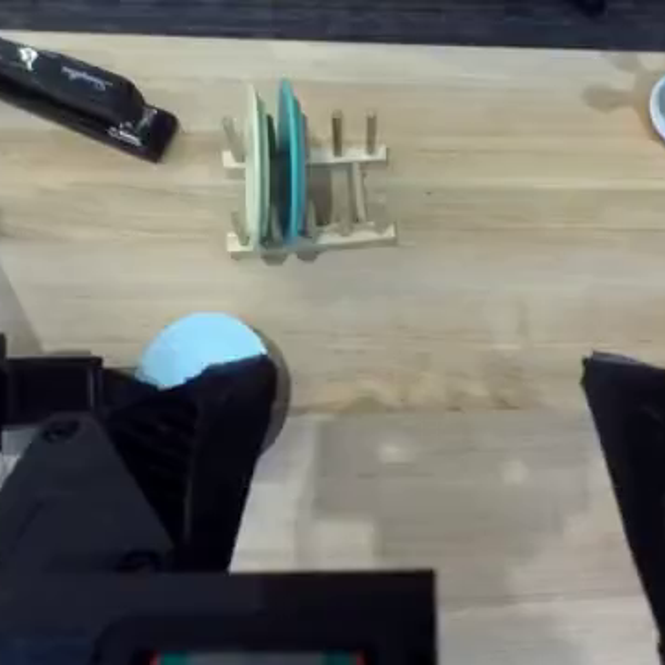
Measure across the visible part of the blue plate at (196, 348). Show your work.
Physical size ≈ 8.1 cm
Edge pixels: (139, 365), (249, 327)
Apparent size = √((249 - 139)² + (365 - 327)²) = 116 px
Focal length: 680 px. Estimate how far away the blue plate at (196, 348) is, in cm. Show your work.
Distance = focal length × physical size / apparent size = 680 × 8.1 / 116 = 47.5 cm
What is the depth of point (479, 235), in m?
0.542
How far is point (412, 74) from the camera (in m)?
0.572
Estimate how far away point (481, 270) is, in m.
0.534
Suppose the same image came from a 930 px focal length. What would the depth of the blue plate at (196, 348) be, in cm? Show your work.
Distance = focal length × physical size / apparent size = 930 × 8.1 / 116 = 64.9 cm
